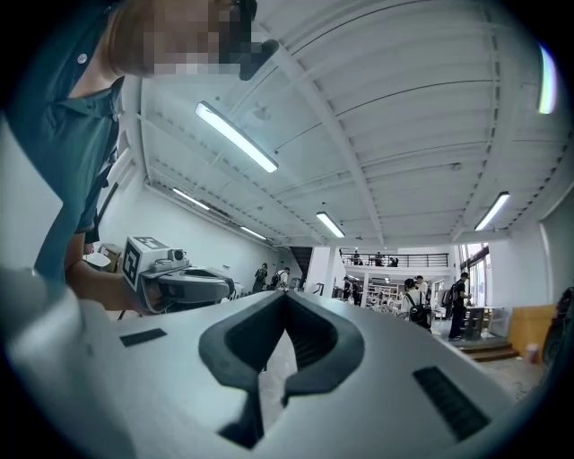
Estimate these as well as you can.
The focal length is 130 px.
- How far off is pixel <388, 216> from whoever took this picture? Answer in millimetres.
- approximately 2472 millimetres
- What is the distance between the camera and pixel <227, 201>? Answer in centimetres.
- approximately 374.1 centimetres
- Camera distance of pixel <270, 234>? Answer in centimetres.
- approximately 483.5 centimetres
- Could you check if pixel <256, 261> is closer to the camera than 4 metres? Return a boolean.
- false
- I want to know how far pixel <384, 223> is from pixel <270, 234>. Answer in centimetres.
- approximately 355.6 centimetres
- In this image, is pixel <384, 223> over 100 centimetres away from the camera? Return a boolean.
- true
